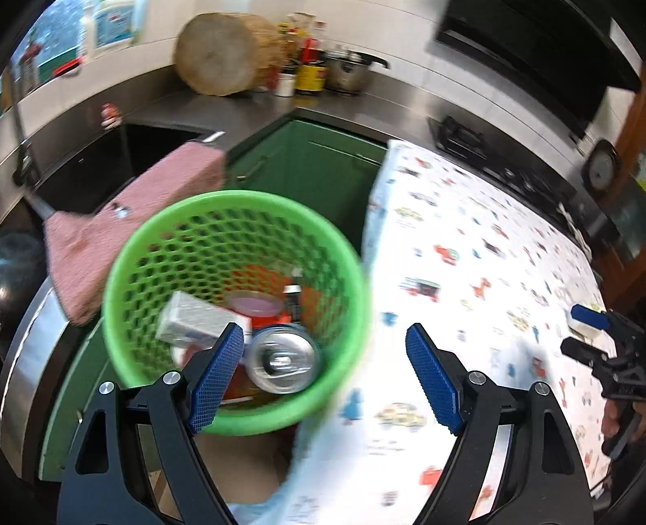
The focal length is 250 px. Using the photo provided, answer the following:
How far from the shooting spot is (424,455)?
16.0 cm

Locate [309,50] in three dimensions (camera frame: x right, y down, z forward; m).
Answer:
(-0.045, -0.698, 0.609)

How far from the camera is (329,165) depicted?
76.4 centimetres

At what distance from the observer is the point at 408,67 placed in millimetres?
824

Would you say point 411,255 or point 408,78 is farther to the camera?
point 408,78

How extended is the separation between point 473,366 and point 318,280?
21.3 cm

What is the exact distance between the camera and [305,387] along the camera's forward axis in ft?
0.597

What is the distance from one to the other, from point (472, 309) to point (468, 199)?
291mm

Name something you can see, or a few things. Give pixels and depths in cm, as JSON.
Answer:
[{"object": "stove", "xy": [466, 135], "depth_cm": 75.1}, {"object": "white carton", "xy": [192, 323], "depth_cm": 24.3}, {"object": "pot", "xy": [347, 72], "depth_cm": 75.1}, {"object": "silver-blue can", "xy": [282, 360], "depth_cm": 19.0}, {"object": "pink towel", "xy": [131, 217], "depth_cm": 26.8}, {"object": "wooden block", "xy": [225, 58], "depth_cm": 51.4}]

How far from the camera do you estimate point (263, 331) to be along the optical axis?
199 millimetres

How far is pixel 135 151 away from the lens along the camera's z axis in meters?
0.512

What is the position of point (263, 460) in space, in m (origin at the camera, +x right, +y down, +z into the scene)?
(-0.199, 0.661, 0.631)

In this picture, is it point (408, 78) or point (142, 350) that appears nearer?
point (142, 350)

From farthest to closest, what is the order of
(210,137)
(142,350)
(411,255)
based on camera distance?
(210,137) > (411,255) > (142,350)

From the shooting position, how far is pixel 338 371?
189mm

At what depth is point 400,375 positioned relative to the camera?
0.686ft

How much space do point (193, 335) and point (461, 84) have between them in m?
1.295

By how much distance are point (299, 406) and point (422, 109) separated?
1221mm
